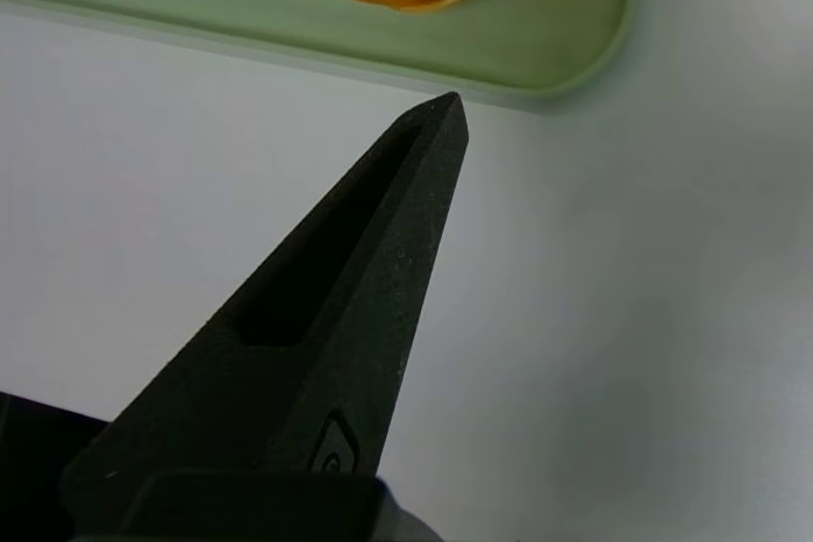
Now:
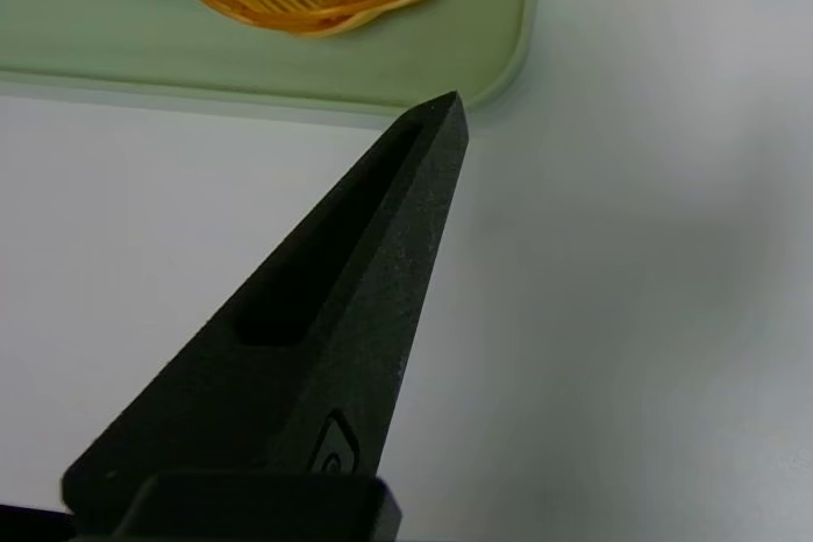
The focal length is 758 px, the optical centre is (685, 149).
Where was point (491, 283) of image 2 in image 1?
[577, 273]
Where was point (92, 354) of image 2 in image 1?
[197, 299]
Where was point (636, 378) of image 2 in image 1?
[718, 387]
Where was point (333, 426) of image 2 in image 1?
on the gripper
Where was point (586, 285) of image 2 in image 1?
[674, 286]
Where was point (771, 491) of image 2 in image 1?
out of view
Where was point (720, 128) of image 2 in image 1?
out of view
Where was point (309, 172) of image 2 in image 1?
hidden
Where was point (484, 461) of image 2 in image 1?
[559, 450]
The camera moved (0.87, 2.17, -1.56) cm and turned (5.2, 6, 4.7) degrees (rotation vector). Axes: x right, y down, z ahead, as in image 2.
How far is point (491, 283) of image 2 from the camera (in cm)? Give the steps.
Same point in image 1: (577, 273)
Lens distortion: small
Without the rotation = (577, 273) rotated by (-5.2, -6, -4.7) degrees = (505, 360)
Shift in y = 360 - 283 = 77 px
Pixels from centre = 360 - 149 = 211 px
Depth = (focal length × move down - pixels from centre × move ahead) / shift = (758 × 2.17 - 211 × (-1.56)) / 77 = (1644.86 - (-329.16)) / 77 = 1974.02 / 77 = 25.6 cm
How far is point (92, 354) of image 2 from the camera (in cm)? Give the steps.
Same point in image 1: (197, 299)
Lens distortion: small
Without the rotation = (197, 299) rotated by (-5.2, -6, -4.7) degrees = (80, 435)
Shift in y = 435 - 354 = 81 px
Pixels from centre = 435 - 149 = 286 px
Depth = (focal length × move down - pixels from centre × move ahead) / shift = (758 × 2.17 - 286 × (-1.56)) / 81 = (1644.86 - (-446.16)) / 81 = 2091.02 / 81 = 25.8 cm
